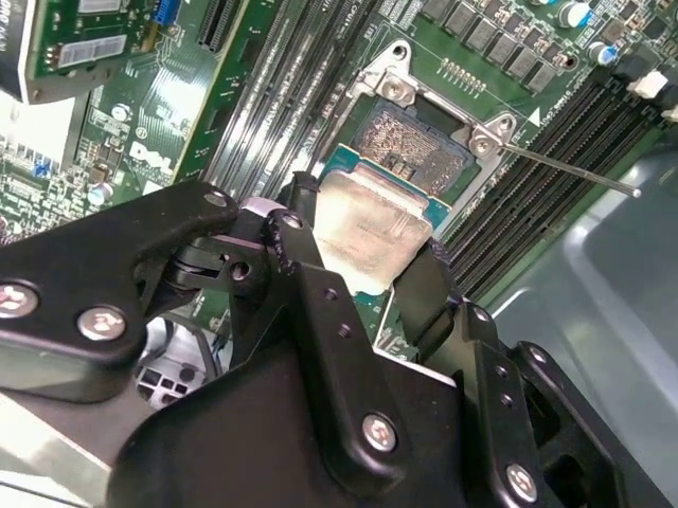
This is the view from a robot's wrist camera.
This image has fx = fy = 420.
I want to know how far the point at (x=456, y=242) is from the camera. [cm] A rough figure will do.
Around 22 cm.
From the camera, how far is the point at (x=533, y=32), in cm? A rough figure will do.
Around 16 cm.
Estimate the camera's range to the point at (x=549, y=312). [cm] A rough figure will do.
Around 20 cm.
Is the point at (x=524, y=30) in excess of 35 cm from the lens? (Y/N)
N.
